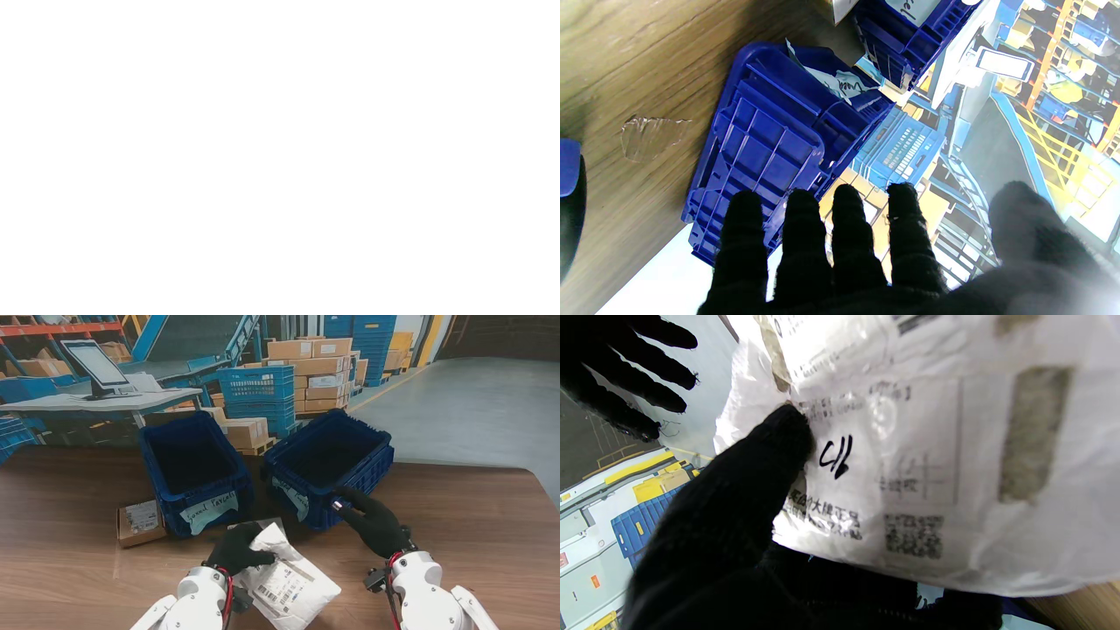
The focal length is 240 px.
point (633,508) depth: 50.6 cm
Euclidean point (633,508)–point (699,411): 28.8 cm
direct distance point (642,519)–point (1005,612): 61.7 cm
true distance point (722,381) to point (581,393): 56.4 cm
